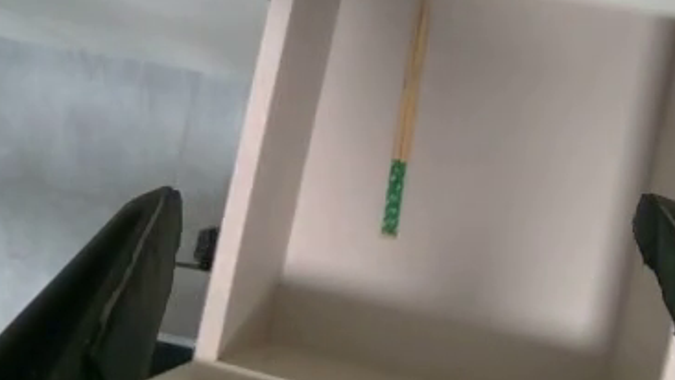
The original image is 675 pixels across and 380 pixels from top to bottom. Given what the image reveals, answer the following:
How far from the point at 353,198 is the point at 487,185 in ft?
0.438

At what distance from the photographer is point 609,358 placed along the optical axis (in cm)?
54.4

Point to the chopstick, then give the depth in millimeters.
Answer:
(402, 133), 601 millimeters

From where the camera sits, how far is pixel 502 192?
58.5 centimetres

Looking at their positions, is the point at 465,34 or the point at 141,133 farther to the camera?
the point at 141,133

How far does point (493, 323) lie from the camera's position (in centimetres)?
57.2

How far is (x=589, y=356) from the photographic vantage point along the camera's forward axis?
55.2 cm

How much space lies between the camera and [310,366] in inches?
20.73

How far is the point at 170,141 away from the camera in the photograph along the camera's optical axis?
1.016 m

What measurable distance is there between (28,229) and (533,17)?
89.6 centimetres

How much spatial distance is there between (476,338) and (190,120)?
2.070 ft

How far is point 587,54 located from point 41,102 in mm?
898

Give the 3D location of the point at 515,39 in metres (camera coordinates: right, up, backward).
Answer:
(0.175, 0.147, -0.593)

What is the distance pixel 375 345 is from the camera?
0.587m

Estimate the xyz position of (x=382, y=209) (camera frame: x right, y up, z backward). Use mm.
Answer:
(45, -20, -602)

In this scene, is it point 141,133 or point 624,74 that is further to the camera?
point 141,133

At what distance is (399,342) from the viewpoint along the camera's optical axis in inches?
23.01

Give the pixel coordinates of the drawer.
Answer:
[251, 209]
